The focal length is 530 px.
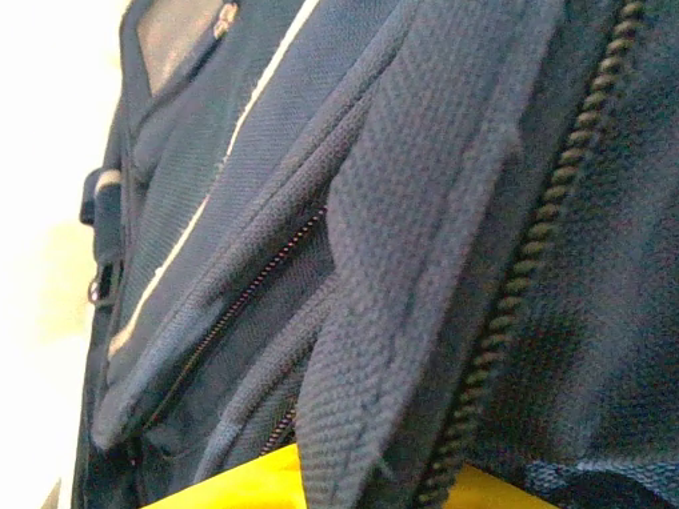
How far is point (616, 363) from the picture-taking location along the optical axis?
0.078 metres

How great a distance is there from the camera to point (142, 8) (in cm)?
36.7

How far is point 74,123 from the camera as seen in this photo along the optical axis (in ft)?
1.768

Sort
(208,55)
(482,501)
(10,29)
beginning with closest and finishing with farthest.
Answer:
(482,501) < (208,55) < (10,29)

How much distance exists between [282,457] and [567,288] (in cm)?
5.0

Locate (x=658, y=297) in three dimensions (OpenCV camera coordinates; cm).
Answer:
(4.9, 0.7, 7.9)

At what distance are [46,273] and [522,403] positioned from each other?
55.3 centimetres

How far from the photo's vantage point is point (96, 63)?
21.66 inches

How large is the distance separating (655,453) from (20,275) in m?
0.565

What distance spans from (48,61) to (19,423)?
35.8cm

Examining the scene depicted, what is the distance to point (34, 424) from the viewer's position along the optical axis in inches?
21.02

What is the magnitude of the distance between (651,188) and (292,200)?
0.069 metres

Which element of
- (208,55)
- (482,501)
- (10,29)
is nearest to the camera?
(482,501)

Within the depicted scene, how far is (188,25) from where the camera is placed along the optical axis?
311 mm

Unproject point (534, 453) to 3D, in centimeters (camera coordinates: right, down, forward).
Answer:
(3.0, 3.1, 7.9)

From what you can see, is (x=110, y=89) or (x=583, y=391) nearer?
(x=583, y=391)

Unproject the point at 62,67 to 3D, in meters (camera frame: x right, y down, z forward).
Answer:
(-0.275, -0.186, 0.528)

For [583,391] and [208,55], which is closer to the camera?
[583,391]

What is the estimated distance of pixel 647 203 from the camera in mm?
73

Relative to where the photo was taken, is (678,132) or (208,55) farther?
(208,55)

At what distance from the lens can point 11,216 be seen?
1.655ft

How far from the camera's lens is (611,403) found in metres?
0.078
